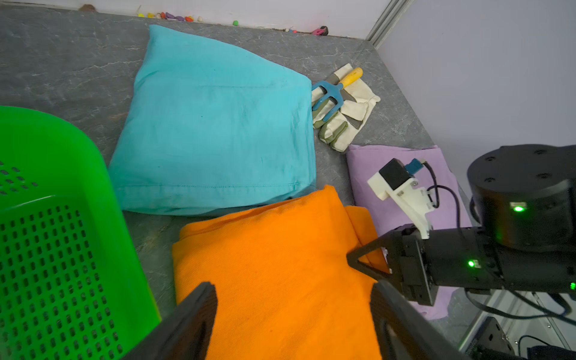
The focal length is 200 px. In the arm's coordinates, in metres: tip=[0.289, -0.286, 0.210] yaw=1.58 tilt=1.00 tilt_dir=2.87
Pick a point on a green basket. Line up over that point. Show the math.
Green basket: at (79, 309)
Spot straight below the gripper: (234, 290)
Error right in the image ~ -0.145 m
Error up in the image ~ -0.015 m
Image right, in the arm's axes = (cos(yaw), sin(yaw)) = (cos(1.58), sin(1.58)) = (-0.009, 1.000)
Image up, in the arm's axes = (-sin(yaw), cos(yaw)) = (-1.000, -0.009)
Move = error right * image right + error up * image up = -0.145 * (-0.009, 1.000) + (-0.015) * (-1.000, -0.009) = (0.016, -0.145) m
New position = tip + move = (0.289, -0.286) + (0.016, -0.145) = (0.305, -0.431) m
Distance to move = sqrt(0.016**2 + (-0.145)**2) = 0.146 m
Lined up already (within 0.02 m)? 0.146 >= 0.02, so no
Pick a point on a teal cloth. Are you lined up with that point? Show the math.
Teal cloth: at (214, 151)
Spot straight below the gripper: (234, 290)
Error right in the image ~ -0.047 m
Error up in the image ~ 0.161 m
Image right, in the arm's axes = (cos(yaw), sin(yaw)) = (cos(1.58), sin(1.58)) = (-0.009, 1.000)
Image up, in the arm's axes = (-sin(yaw), cos(yaw)) = (-1.000, -0.009)
Move = error right * image right + error up * image up = -0.047 * (-0.009, 1.000) + 0.161 * (-1.000, -0.009) = (-0.161, -0.048) m
New position = tip + move = (0.289, -0.286) + (-0.161, -0.048) = (0.128, -0.334) m
Distance to move = sqrt((-0.161)**2 + (-0.048)**2) = 0.168 m
Lined up (within 0.02 m)? 0.168 >= 0.02, so no
